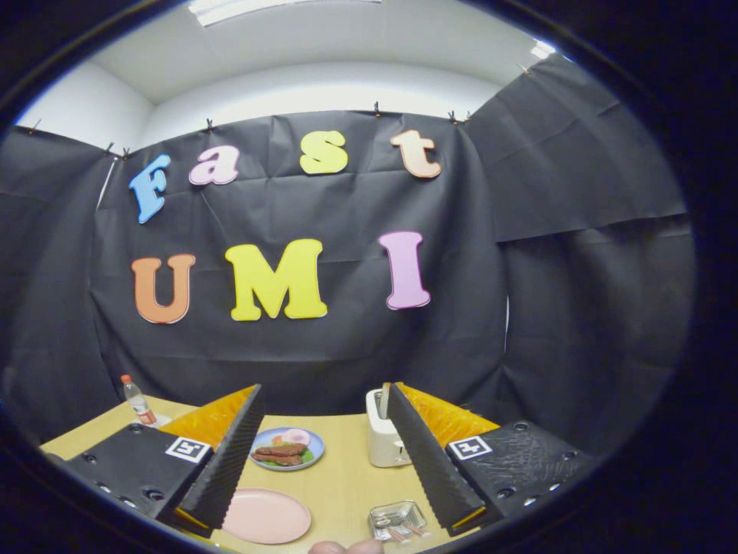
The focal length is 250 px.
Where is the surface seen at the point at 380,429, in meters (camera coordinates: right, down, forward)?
(0.035, 0.339, 0.397)

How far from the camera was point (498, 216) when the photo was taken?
2.998ft

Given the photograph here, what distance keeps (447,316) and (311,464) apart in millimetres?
716

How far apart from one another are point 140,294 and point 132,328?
178 millimetres

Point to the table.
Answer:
(333, 480)

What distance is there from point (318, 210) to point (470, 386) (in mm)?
980

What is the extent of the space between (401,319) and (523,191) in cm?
73.9

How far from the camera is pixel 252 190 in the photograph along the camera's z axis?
0.789m

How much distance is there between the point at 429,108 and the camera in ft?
3.407

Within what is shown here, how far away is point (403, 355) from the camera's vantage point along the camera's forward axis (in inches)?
33.38

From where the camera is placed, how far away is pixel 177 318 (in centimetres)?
68.5

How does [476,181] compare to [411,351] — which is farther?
[476,181]

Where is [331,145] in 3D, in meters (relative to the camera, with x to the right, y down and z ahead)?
(-0.131, -0.626, 0.879)

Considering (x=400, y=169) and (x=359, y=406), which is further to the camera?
(x=400, y=169)

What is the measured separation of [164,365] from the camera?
0.647 m

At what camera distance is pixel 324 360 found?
780 mm

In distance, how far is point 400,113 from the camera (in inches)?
38.61
